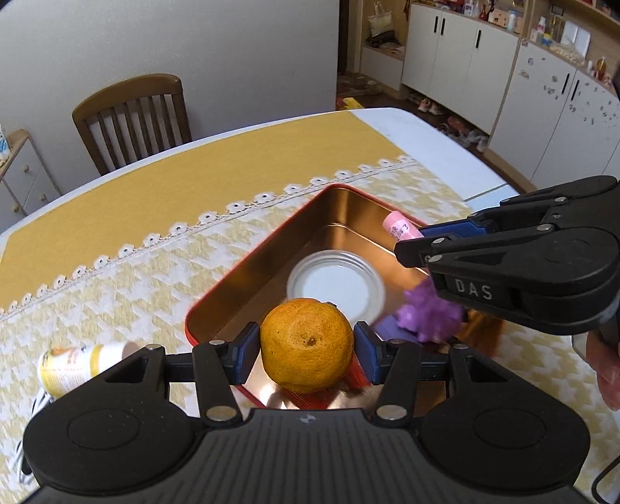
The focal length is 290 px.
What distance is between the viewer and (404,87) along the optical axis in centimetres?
215.3

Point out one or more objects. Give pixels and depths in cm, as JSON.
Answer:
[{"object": "white round lid", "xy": [335, 287], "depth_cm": 22.6}, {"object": "purple toy", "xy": [426, 314], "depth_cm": 19.2}, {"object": "yellow-and-white bottle", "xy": [78, 363], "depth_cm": 16.1}, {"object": "red-rimmed copper tin", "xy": [271, 252], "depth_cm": 22.4}]

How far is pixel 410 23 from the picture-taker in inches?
64.56

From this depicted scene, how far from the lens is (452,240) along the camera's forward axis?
0.14 meters

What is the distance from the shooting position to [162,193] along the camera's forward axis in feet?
1.11

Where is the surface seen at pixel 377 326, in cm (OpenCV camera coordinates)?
(5.3, 5.2, 21.3)

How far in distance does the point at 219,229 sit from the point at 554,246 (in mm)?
290

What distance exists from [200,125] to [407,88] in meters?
2.02

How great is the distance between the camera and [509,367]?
20.3cm

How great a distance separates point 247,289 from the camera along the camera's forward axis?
8.73 inches

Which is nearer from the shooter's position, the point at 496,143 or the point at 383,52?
the point at 496,143

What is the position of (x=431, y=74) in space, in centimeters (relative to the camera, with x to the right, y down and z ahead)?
(96.7, -143.8, 178.2)

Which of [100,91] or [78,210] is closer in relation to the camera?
[78,210]

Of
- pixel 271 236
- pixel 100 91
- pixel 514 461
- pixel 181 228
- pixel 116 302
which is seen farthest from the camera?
pixel 100 91

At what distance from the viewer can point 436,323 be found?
0.618 feet

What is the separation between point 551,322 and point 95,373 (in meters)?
0.26

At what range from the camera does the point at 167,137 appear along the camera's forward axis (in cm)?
86.4

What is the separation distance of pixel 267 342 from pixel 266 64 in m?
1.12
